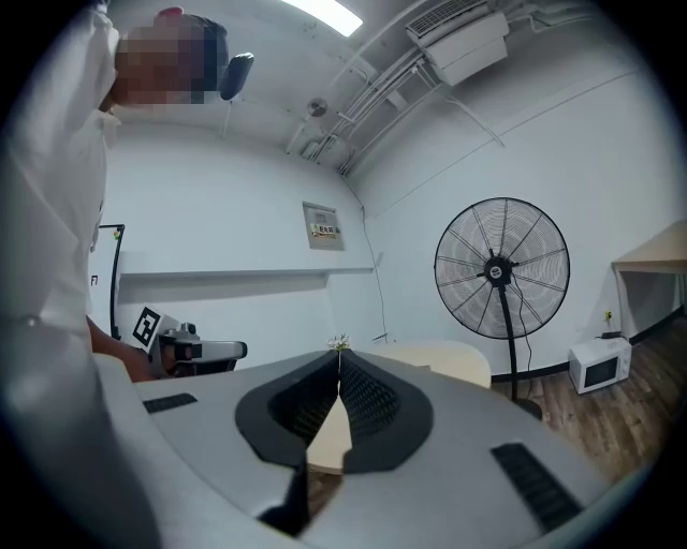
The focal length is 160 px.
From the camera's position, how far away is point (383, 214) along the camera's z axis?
2007 millimetres

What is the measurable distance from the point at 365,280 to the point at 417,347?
1.11m

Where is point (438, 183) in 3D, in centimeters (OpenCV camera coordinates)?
(100.3, -93.7, 145.9)

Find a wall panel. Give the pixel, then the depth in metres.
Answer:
(321,225), 1.755 metres

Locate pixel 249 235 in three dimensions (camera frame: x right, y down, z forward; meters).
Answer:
(-0.751, -0.292, 1.170)

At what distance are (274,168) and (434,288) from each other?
216.3 cm

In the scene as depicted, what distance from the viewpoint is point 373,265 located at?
2.04m

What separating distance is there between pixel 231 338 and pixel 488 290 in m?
1.73

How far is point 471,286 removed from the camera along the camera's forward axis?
0.85 meters

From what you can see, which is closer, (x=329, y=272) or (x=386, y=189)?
(x=329, y=272)

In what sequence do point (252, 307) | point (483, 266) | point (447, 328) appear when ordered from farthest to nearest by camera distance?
point (447, 328) > point (252, 307) > point (483, 266)

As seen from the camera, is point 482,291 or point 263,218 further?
point 263,218

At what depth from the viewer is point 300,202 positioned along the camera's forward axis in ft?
5.32

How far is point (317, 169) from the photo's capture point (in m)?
2.00

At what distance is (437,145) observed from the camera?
1.39m

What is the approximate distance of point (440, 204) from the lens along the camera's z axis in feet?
4.82

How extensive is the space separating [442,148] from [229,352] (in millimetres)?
2244

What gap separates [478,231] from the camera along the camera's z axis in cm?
77.9

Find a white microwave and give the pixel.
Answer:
[598,365]
